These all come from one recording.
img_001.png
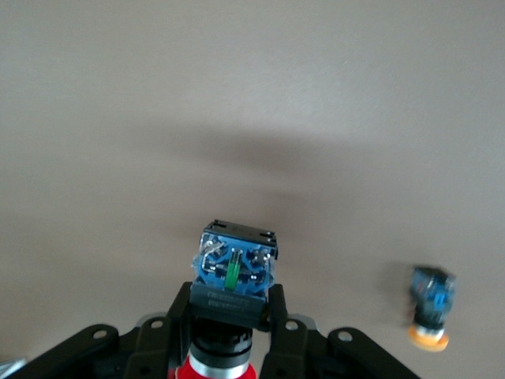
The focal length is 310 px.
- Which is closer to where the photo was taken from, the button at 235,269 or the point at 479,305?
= button at 235,269
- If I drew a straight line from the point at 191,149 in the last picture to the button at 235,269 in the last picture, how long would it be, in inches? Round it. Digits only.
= 9
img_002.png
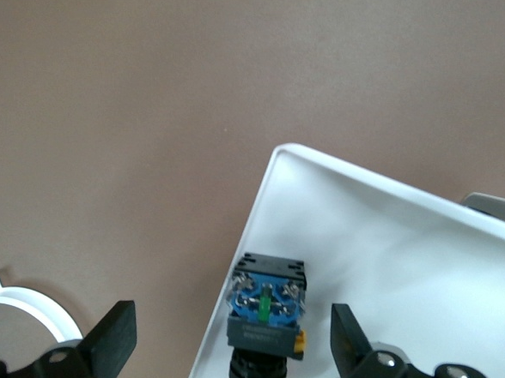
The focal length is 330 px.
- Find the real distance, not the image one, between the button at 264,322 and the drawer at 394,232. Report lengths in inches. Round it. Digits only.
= 3
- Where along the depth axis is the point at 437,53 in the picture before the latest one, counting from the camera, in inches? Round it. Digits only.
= 12
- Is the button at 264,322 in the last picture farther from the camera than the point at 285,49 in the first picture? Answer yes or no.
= No
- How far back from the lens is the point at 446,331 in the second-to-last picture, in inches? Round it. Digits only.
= 14
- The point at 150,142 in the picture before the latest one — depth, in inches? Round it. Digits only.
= 13
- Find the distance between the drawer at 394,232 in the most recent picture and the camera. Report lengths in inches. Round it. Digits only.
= 7
